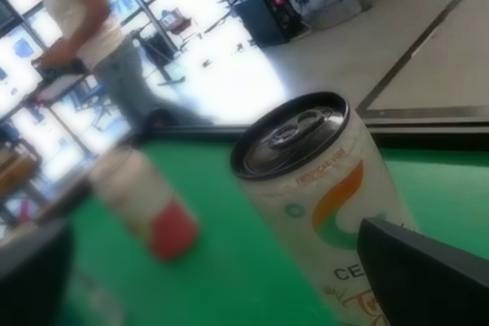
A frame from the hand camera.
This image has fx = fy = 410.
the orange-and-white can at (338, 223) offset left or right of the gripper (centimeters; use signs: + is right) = 5
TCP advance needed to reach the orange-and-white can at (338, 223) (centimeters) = 5
